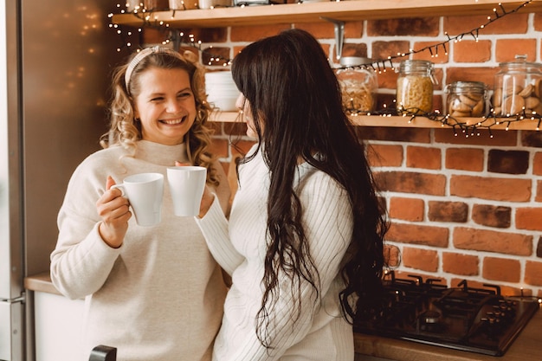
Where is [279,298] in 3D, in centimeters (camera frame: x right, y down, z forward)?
(2, 25, 143)

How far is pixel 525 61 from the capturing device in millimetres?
1880

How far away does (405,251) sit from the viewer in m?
2.26

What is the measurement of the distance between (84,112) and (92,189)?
740 millimetres

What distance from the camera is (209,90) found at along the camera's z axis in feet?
7.42

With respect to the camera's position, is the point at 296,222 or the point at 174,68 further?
the point at 174,68

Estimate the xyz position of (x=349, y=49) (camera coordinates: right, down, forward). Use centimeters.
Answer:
(26, -44, 228)

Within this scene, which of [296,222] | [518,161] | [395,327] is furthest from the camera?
[518,161]

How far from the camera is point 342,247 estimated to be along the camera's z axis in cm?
143

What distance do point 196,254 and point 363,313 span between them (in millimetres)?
450

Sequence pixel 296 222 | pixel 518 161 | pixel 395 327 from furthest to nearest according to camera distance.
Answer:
pixel 518 161 → pixel 395 327 → pixel 296 222

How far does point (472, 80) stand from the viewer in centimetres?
208

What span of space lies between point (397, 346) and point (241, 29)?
4.32 feet

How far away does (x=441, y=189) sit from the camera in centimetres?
218

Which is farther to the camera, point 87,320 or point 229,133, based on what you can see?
point 229,133

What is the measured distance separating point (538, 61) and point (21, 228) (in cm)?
165

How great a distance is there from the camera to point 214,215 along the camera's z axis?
1.64 metres

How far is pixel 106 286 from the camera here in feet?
5.66

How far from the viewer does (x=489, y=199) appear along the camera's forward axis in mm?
2109

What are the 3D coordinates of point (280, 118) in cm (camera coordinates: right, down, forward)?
(2, -13, 143)

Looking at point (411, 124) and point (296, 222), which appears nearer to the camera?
point (296, 222)

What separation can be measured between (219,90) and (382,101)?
0.53 m

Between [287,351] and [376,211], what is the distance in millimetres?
368
